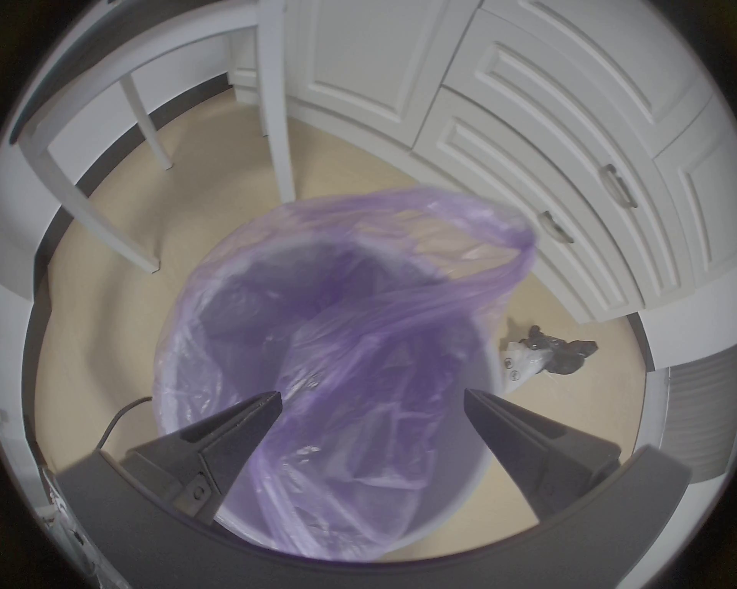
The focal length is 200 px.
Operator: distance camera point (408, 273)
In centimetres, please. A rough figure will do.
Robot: 15 centimetres or so.
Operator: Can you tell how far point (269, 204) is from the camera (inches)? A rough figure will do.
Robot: The depth is 16 inches.
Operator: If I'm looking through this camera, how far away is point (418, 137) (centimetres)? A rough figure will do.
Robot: About 39 centimetres.
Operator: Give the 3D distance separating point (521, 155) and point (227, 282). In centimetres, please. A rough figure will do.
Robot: 52 centimetres or so.
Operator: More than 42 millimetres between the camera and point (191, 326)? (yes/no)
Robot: Yes.
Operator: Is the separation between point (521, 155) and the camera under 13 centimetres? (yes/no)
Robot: No.
